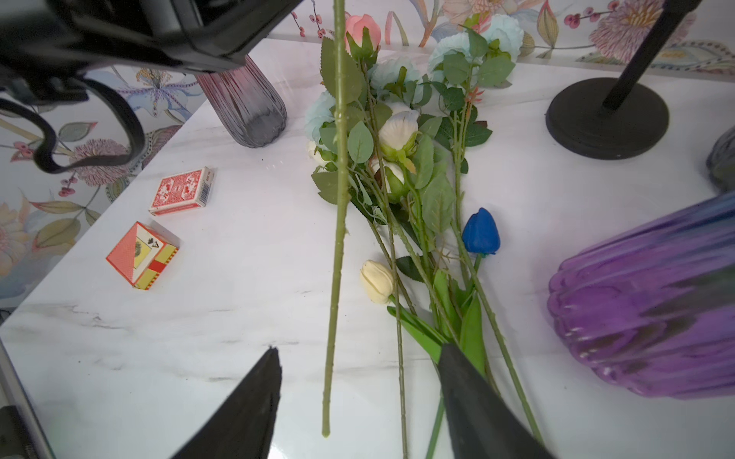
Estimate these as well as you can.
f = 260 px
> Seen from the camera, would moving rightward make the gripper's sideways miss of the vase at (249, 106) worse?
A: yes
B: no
A
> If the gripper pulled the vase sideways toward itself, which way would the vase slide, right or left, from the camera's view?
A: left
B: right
B
